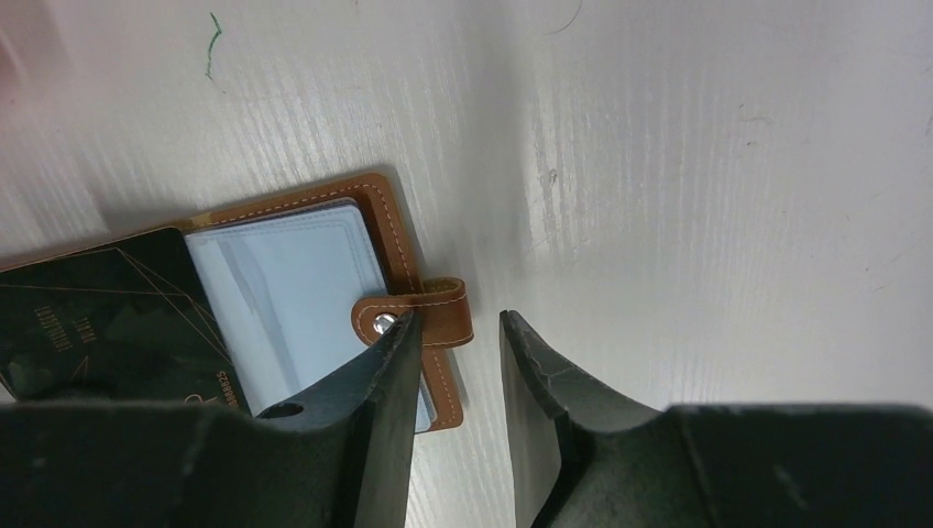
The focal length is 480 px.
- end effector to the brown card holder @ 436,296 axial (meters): 0.006
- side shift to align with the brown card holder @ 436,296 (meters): left by 0.007
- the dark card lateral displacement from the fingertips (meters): left by 0.112
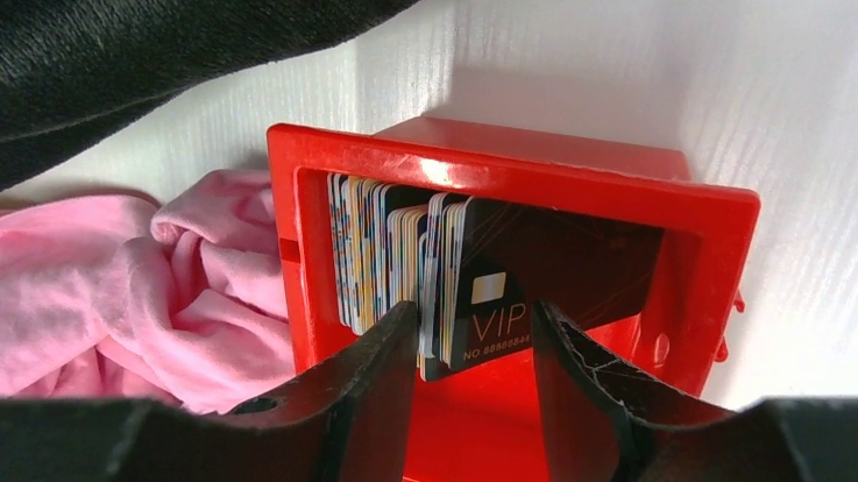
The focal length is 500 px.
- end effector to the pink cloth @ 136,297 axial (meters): 0.030
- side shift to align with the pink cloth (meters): left by 0.134
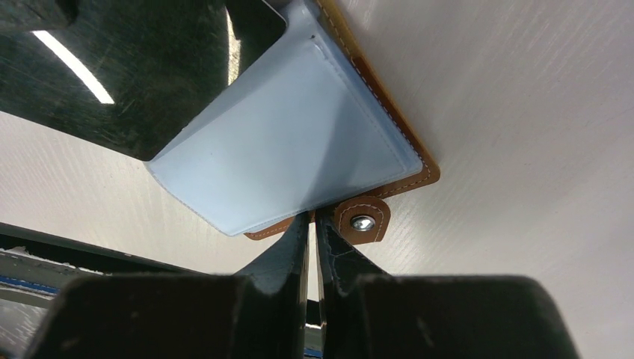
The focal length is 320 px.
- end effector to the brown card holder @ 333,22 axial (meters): 0.009
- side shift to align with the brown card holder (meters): right by 0.007
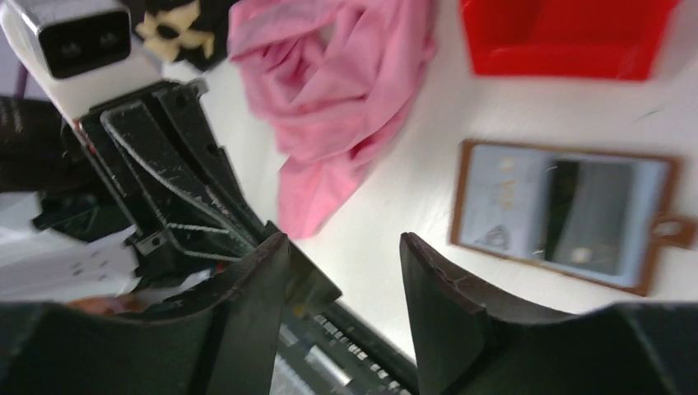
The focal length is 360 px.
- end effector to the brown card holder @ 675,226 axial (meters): 0.058
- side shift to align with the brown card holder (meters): right by 0.228
